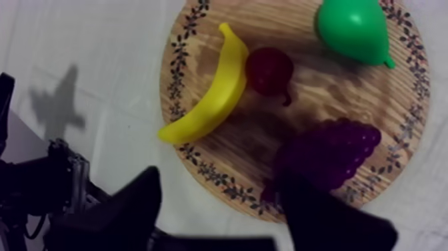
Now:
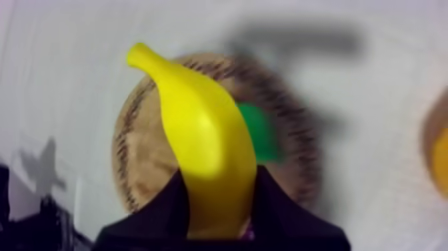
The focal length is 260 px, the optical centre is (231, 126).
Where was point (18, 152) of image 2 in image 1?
[27, 92]
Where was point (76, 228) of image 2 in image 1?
[91, 181]
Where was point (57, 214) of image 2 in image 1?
[70, 159]
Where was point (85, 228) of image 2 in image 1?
[104, 179]
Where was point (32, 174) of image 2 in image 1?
[42, 116]
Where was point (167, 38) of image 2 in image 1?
out of view
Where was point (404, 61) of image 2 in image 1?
out of view
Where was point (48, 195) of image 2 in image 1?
[59, 140]
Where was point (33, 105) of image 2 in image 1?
[55, 31]
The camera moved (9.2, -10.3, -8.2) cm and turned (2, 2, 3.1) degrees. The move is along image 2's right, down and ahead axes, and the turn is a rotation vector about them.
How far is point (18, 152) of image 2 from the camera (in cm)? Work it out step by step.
In image 1: (27, 92)
Lens distortion: too large to triangulate
Estimated depth ≈ 50.6 cm
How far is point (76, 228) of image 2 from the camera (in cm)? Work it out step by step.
In image 1: (91, 181)
Lens distortion: too large to triangulate
Estimated depth ≈ 45.3 cm
